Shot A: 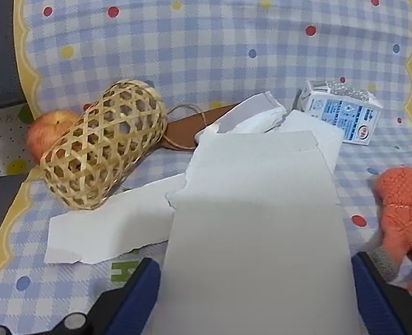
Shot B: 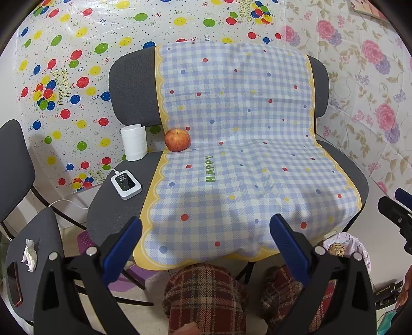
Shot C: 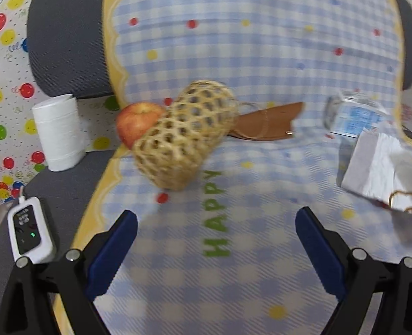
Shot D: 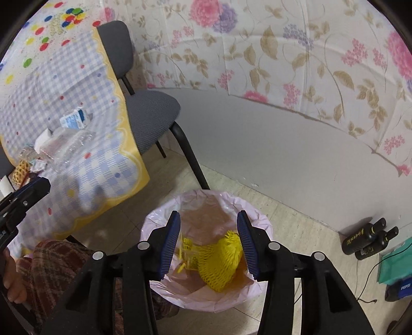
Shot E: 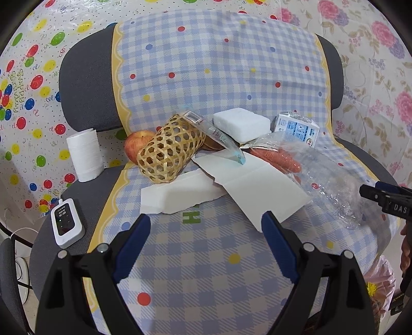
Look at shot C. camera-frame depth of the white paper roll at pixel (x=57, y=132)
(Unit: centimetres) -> roughly 23.6 centimeters
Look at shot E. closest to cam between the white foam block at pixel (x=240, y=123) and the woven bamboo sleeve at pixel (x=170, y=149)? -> the woven bamboo sleeve
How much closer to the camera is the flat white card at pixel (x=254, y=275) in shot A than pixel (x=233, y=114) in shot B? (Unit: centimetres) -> 37.3 centimeters
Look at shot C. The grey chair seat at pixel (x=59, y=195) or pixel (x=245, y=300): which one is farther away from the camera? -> the grey chair seat at pixel (x=59, y=195)
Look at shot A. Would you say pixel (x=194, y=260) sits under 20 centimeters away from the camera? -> yes
